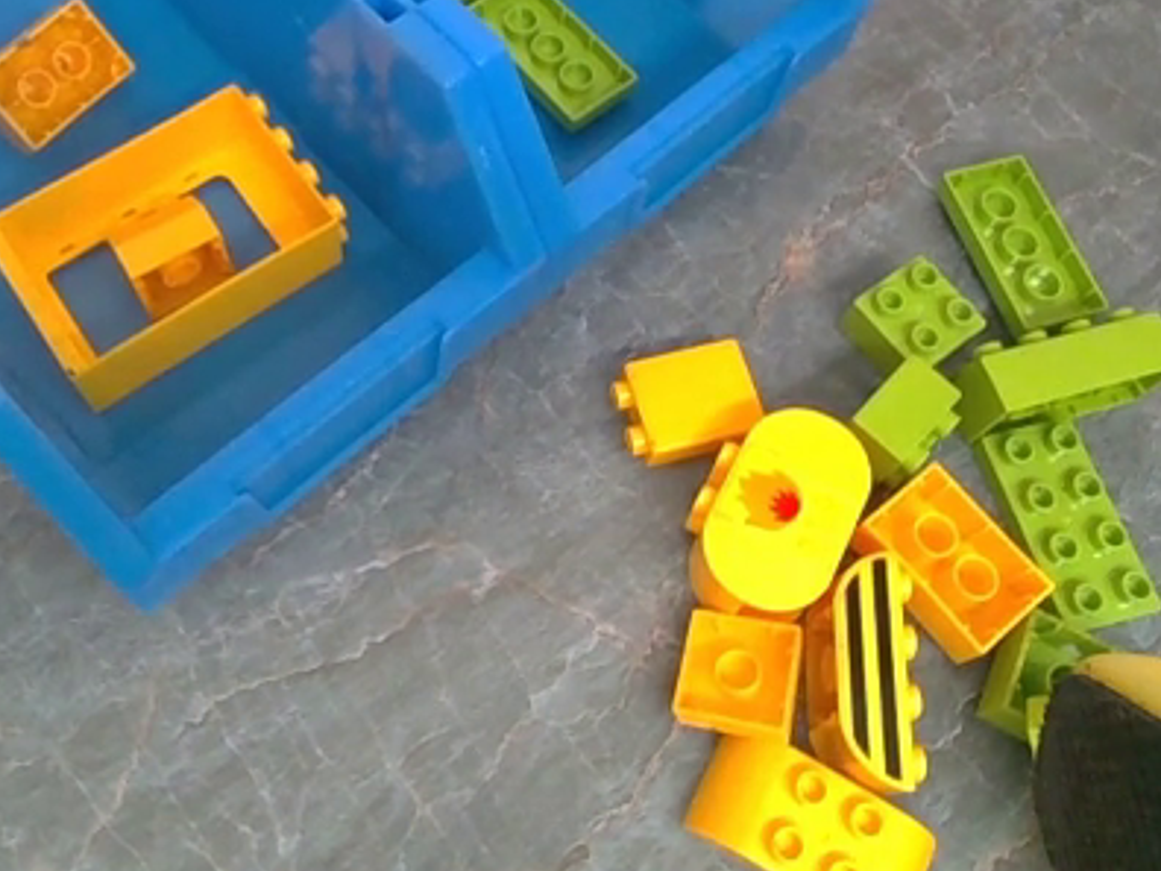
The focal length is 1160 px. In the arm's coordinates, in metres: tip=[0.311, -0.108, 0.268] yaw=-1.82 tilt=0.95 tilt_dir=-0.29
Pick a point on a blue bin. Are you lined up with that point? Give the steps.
Blue bin: at (306, 423)
Going straight down, the gripper lands at: (440, 842)
Gap right in the image ≈ -0.039 m
Gap up in the image ≈ 0.101 m
Image right, in the arm's axes = (cos(yaw), sin(yaw)) = (cos(-1.82), sin(-1.82)) = (-0.247, -0.969)
Image up, in the arm's axes = (-sin(yaw), cos(yaw)) = (0.969, -0.247)
Move = gap right × image right + gap up × image up = -0.039 × (-0.247, -0.969) + 0.101 × (0.969, -0.247) = (0.108, 0.013) m
Target = tip + move = (0.311, -0.108) + (0.108, 0.013) = (0.419, -0.095) m
Length of the move = √(0.108² + 0.013²) = 0.109 m
Lined up (within 0.02 m)? 0.109 ≥ 0.02, so no
